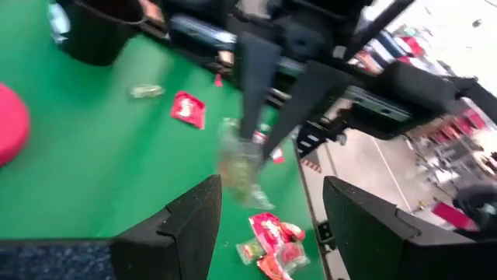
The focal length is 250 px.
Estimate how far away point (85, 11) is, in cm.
37.8
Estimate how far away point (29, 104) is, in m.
0.352
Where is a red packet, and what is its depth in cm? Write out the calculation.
Pixel: (189, 107)
Endpoints: (174, 102), (204, 115)
Size in pixels = √((204 - 174)² + (115 - 102)²) = 33 px
Real size ≈ 7.1 cm
Distance = focal length × real size / size in pixels = 250 × 7.1 / 33 = 53.8 cm
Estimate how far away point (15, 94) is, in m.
0.349
